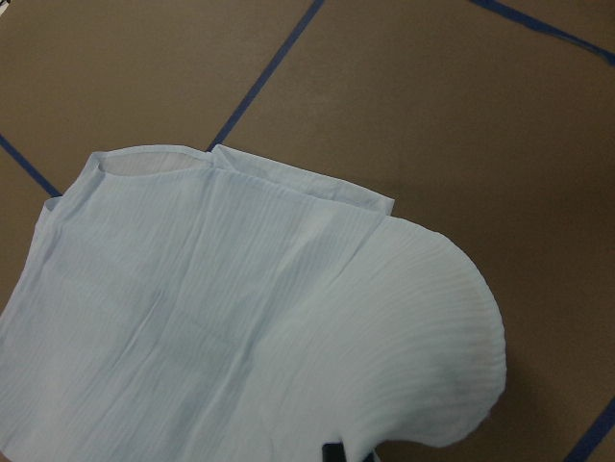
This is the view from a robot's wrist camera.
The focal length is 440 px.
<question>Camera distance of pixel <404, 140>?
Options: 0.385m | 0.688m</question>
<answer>0.385m</answer>
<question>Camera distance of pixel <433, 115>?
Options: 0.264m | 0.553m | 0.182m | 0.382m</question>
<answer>0.382m</answer>
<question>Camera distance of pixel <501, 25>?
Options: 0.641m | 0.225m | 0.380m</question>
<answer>0.380m</answer>
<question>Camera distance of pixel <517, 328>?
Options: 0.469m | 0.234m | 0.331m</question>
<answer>0.331m</answer>
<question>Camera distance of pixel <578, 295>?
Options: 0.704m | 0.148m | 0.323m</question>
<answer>0.323m</answer>
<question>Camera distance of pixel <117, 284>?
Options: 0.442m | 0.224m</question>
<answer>0.442m</answer>
